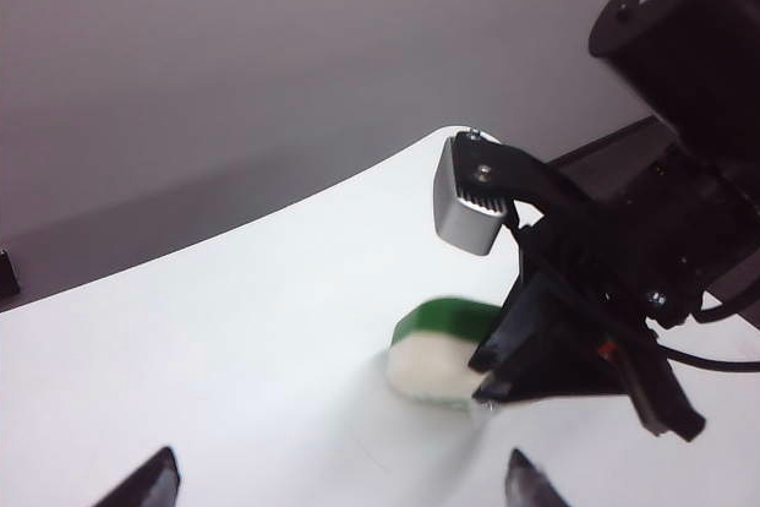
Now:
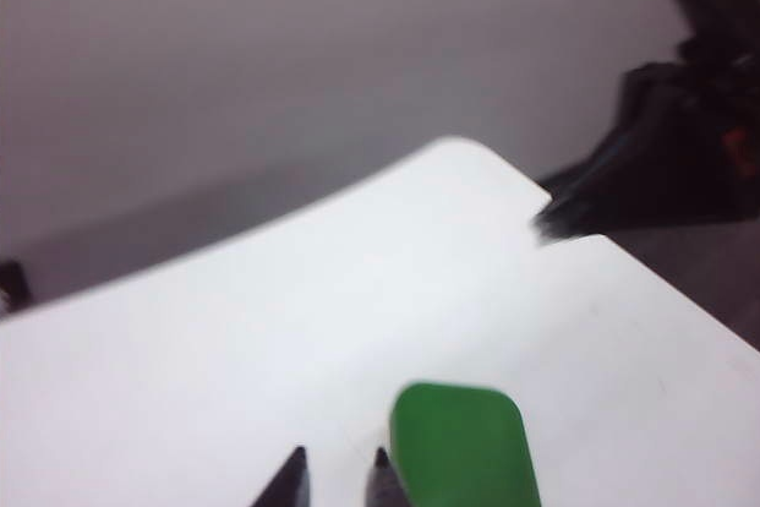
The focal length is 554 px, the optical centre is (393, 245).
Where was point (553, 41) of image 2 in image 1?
[552, 26]
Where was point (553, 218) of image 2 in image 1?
moved
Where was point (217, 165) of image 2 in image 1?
[209, 155]
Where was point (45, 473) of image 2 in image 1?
[32, 477]
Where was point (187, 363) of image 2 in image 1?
[181, 359]
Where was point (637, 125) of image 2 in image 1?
moved
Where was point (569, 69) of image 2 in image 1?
[568, 55]
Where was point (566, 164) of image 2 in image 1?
[563, 153]
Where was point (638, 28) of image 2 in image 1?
hidden
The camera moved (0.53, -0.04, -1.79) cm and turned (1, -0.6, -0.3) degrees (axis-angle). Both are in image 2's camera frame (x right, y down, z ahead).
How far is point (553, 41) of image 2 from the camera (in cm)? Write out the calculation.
Same point in image 1: (552, 26)
Lens distortion: small
Without the rotation = (552, 26) rotated by (-1, 0.6, 0.3) degrees = (558, 37)
Parallax in x = 558 - 553 = 5 px, too small to triangulate
Depth by eye ≈ 123.4 cm
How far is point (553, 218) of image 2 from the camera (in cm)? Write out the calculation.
Same point in image 1: it moved, so can't triangulate
Depth by eye ≈ 25.0 cm
